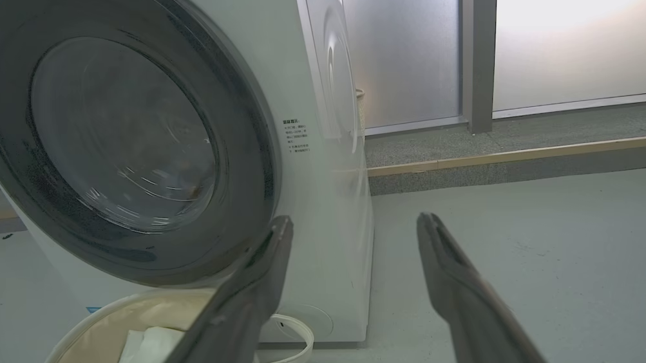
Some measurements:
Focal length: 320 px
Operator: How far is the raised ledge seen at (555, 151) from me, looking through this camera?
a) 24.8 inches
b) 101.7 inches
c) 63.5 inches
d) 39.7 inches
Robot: d) 39.7 inches
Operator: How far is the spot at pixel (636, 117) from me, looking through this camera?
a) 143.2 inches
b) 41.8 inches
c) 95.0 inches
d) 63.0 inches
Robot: b) 41.8 inches
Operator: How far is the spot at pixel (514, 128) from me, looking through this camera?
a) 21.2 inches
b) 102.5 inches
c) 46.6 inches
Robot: c) 46.6 inches
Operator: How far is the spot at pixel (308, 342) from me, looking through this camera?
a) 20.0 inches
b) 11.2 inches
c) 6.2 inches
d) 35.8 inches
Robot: a) 20.0 inches
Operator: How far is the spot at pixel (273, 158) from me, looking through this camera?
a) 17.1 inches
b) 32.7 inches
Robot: a) 17.1 inches
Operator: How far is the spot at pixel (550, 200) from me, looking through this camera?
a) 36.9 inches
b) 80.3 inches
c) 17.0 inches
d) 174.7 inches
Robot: a) 36.9 inches
